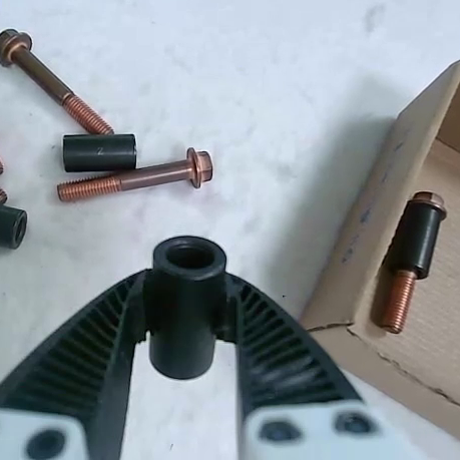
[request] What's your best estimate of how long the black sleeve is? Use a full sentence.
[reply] In real life, the black sleeve is about 1.3 in long.
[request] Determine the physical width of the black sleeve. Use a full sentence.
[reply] From the image, the width of the black sleeve is estimated at 0.6 in.
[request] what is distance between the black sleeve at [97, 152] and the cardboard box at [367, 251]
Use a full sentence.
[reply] The black sleeve and the cardboard box sit about 4.9 in from each other.
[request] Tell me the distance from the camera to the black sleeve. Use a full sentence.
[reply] The camera sees the black sleeve at a depth of 8.0 in.
